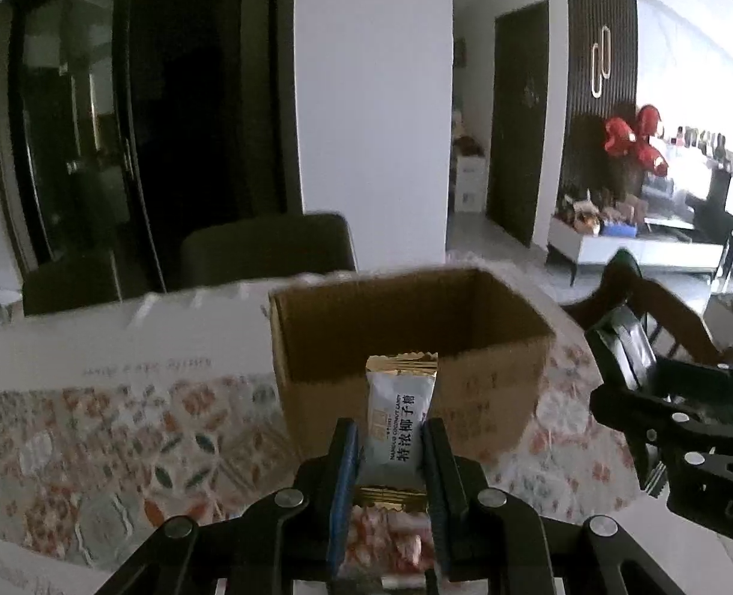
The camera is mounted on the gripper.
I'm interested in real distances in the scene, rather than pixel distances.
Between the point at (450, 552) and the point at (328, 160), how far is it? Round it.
approx. 1.4 m

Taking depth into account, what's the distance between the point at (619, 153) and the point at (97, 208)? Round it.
approx. 3.1 m

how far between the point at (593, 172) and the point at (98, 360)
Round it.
approx. 2.9 m

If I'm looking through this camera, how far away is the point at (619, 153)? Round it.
approx. 2.0 m

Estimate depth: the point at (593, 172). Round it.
approx. 2.2 m

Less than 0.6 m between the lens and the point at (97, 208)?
no

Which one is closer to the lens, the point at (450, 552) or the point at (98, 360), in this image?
the point at (450, 552)

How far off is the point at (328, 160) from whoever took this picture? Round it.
approx. 1.3 m

